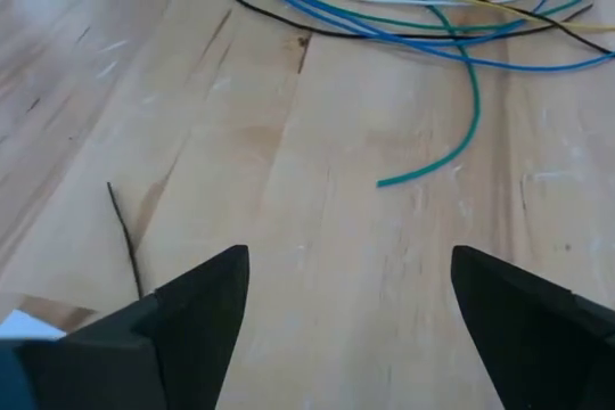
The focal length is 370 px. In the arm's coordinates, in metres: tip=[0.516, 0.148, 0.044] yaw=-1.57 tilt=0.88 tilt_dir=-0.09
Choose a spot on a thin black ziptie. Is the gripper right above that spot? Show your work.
Thin black ziptie: pixel (129, 245)
Where the gripper would land: (332, 308)
Offset right in the picture ≈ -0.086 m
Offset up in the picture ≈ 0.022 m
Picture right, in the arm's axes = (cos(yaw), sin(yaw)) = (cos(-1.57), sin(-1.57)) = (0.001, -1.000)
Picture up, in the arm's axes = (-sin(yaw), cos(yaw)) = (1.000, 0.001)
Move = offset right × picture right + offset up × picture up = -0.086 × (0.001, -1.000) + 0.022 × (1.000, 0.001) = (0.022, 0.086) m
Target = tip + move = (0.516, 0.148) + (0.022, 0.086) = (0.538, 0.234) m
Length of the move = √(0.022² + 0.086²) = 0.089 m
Lined up (within 0.02 m)? 0.089 ≥ 0.02, so no
